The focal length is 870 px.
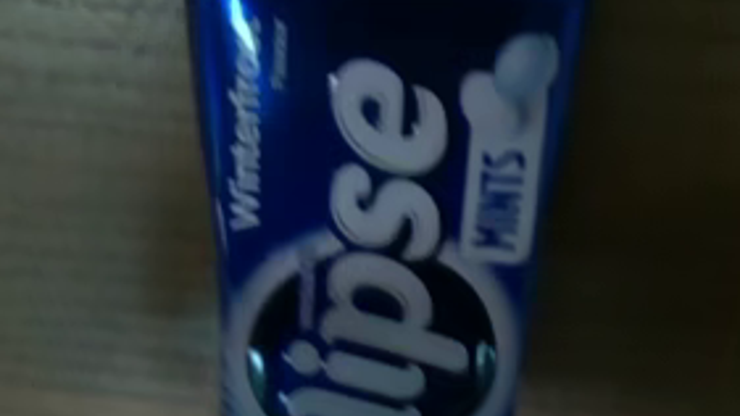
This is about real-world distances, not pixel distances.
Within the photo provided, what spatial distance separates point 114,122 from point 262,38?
0.034 meters

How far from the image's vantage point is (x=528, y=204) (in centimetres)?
8.4

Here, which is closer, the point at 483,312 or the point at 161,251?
the point at 483,312

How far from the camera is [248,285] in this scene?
89 millimetres

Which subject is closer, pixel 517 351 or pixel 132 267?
pixel 517 351

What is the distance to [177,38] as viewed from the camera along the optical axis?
4.05 inches

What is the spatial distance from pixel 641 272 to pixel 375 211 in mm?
46

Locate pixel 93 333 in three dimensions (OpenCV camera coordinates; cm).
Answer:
(-3.8, 1.7, 11.7)

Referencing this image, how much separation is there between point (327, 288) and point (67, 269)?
0.145 ft

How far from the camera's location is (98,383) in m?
0.120

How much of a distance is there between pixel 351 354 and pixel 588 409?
0.047 m

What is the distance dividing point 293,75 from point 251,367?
0.105 ft

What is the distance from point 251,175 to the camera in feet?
0.278

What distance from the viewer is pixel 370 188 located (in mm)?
84

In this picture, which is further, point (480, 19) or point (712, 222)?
point (712, 222)

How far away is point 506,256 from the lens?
0.283 ft

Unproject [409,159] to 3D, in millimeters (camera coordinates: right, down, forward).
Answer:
(4, -5, 83)

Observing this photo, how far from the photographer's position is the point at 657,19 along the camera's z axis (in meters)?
0.102

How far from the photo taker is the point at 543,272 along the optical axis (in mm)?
114

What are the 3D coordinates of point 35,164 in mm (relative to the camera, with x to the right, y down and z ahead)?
(-42, -6, 109)
